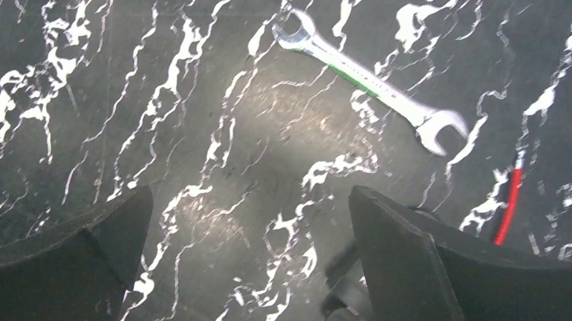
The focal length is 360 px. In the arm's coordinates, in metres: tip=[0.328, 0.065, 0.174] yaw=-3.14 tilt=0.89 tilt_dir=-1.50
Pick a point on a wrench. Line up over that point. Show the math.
Wrench: at (427, 118)
Going straight down, the gripper lands at: (266, 172)
Error right in the image ≈ 0.134 m
Error up in the image ≈ 0.045 m
Image right, in the arm's axes = (cos(yaw), sin(yaw)) = (cos(-3.14), sin(-3.14)) = (-1.000, -0.002)
Image up, in the arm's axes = (-sin(yaw), cos(yaw)) = (0.002, -1.000)
Move = error right * image right + error up * image up = 0.134 * (-1.000, -0.002) + 0.045 * (0.002, -1.000) = (-0.134, -0.045) m
New position = tip + move = (0.328, 0.065) + (-0.134, -0.045) = (0.194, 0.020) m
Distance to move = sqrt((-0.134)^2 + (-0.045)^2) = 0.141 m
Lined up already (within 0.02 m)? 0.141 >= 0.02, so no
